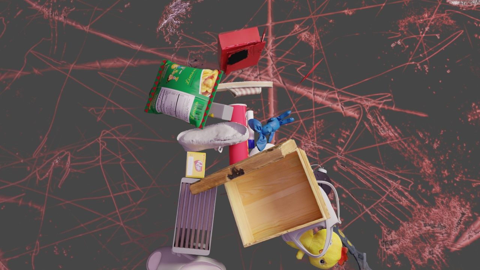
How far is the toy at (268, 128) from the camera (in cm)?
119.9
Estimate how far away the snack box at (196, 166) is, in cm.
114.7
